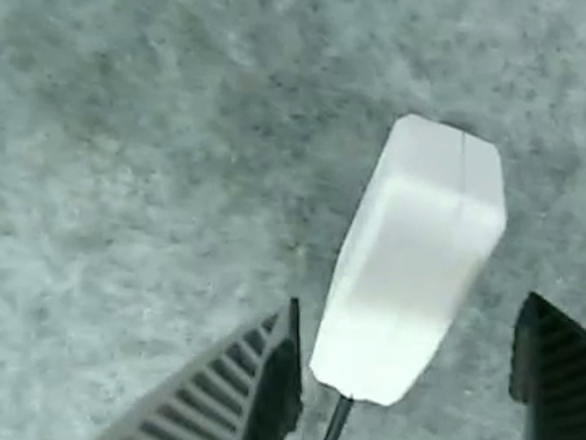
how far is the surface at (x=419, y=57) from the surface at (x=542, y=281) in real life

5.7 centimetres.

how far is the surface at (x=150, y=18) from the surface at (x=276, y=86) in real life

2.9 centimetres.

how far is the surface at (x=206, y=169) from the surface at (x=146, y=247) in real life

2.4 centimetres.

I want to know how far the surface at (x=150, y=18) is from the camera.

15.3 centimetres.

